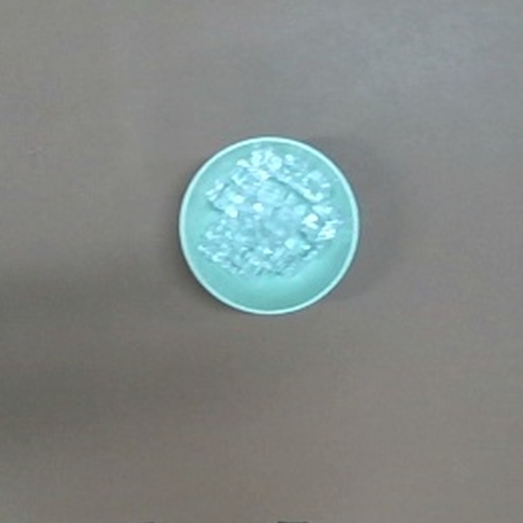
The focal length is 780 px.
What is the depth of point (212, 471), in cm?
68.2
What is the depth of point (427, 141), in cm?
62.6
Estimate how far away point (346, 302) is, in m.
0.651
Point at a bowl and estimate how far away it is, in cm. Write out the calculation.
Pixel: (192, 226)
Edges: (180, 226), (359, 226)
Apparent size = 359 - 180 = 179 px
Real size ≈ 13.7 cm
Distance = focal length * real size / apparent size = 780 * 13.7 / 179 = 59.7 cm
